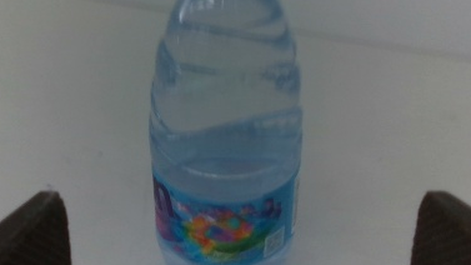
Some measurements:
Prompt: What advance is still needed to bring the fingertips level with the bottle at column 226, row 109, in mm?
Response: 90mm

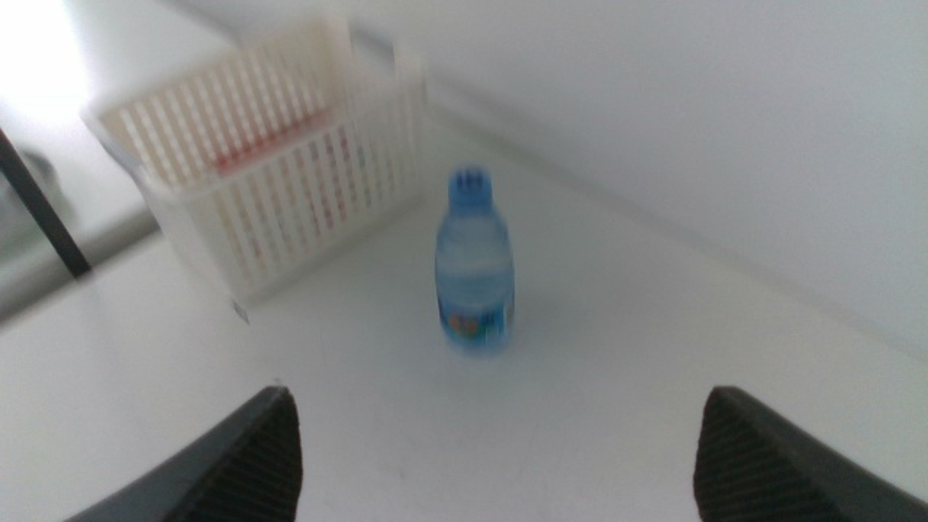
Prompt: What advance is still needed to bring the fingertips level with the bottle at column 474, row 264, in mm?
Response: 361mm

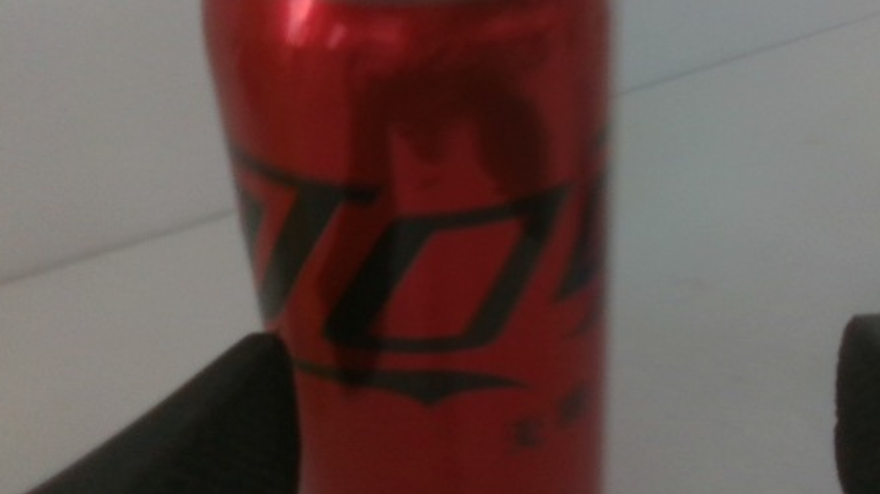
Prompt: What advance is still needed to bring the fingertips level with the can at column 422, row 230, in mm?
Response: 122mm

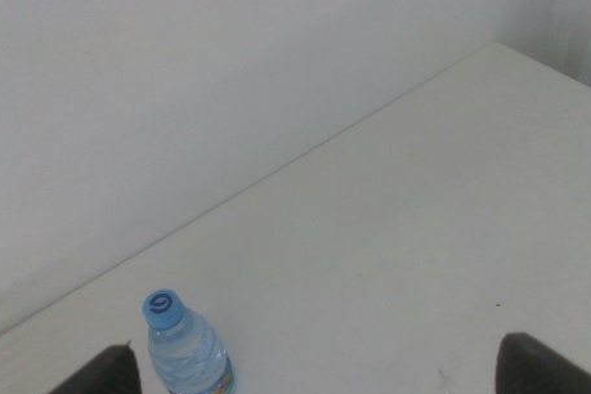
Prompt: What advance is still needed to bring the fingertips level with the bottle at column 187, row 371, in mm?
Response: 339mm

